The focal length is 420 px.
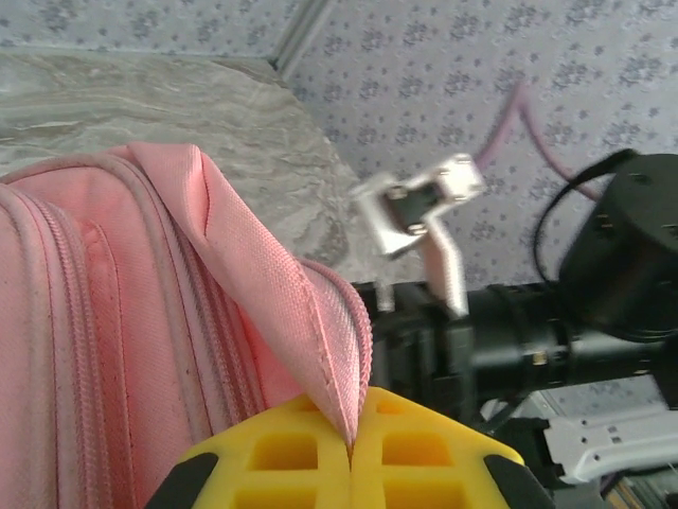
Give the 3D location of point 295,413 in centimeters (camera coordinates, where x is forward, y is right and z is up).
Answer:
(7.7, -0.9, -2.9)

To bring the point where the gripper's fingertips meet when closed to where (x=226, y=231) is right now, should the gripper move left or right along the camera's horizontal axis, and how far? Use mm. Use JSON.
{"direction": "left", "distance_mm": 30}

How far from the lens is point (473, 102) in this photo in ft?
2.31

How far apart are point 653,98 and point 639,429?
447 millimetres

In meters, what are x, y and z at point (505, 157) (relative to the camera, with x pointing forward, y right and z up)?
(0.706, 0.276, 0.166)

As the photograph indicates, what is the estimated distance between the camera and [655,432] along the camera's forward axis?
0.40 m

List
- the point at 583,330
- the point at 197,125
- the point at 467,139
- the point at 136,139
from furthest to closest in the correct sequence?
the point at 467,139
the point at 197,125
the point at 136,139
the point at 583,330

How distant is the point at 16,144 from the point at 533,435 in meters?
0.64

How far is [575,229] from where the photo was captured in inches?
26.81

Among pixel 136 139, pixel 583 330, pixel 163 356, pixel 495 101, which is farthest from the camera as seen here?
pixel 495 101

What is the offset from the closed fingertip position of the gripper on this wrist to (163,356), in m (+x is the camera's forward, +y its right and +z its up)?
(0.022, -0.052, 0.007)

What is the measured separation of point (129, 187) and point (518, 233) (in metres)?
0.71

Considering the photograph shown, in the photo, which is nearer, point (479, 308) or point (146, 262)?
point (146, 262)

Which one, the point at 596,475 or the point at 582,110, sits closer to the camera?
the point at 596,475

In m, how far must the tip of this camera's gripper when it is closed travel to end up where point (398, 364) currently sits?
0.09

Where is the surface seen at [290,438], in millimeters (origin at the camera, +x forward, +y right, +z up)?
(71, -9, -32)

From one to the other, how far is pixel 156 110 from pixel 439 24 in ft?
1.56

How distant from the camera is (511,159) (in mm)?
702

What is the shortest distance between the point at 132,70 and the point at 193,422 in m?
0.63

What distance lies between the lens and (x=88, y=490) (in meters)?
0.10

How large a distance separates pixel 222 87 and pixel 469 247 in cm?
52.6

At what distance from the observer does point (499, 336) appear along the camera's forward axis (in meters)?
0.20

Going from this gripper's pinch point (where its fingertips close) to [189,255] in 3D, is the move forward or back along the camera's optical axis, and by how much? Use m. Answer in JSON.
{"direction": "forward", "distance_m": 0.028}

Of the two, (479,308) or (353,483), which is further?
(479,308)

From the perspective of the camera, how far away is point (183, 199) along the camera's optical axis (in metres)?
0.11

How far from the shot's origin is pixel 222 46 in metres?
0.75

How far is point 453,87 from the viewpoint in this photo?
716 millimetres
